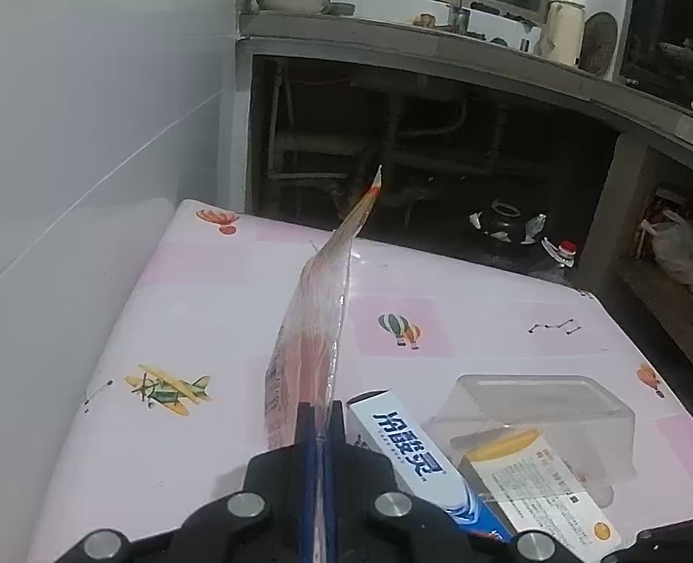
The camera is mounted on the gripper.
How distant is the spot at pixel (340, 182) from the kitchen counter located at (467, 47), in centimetres?
=> The kitchen counter located at (467, 47) and the spot at pixel (340, 182) are 74.3 cm apart.
For the log: distance between the spot at pixel (288, 205) and the pink table located at (184, 322), in centimetres?
=> The real-world distance between the spot at pixel (288, 205) and the pink table located at (184, 322) is approximately 133.0 cm.
What's the distance from my viewpoint to the spot at pixel (288, 205), in centimetres?
=> The camera sees the spot at pixel (288, 205) at a depth of 169.3 cm.
What's the distance between the spot at pixel (426, 312) and the spot at pixel (447, 494), in centimetres?
=> The distance separating the spot at pixel (426, 312) and the spot at pixel (447, 494) is roughly 26.1 cm.
How much farther than the pink table located at (184, 322) is the kitchen counter located at (467, 47) from the camera, in centimetres?
=> The kitchen counter located at (467, 47) is more remote from the camera than the pink table located at (184, 322) by 59.6 cm.
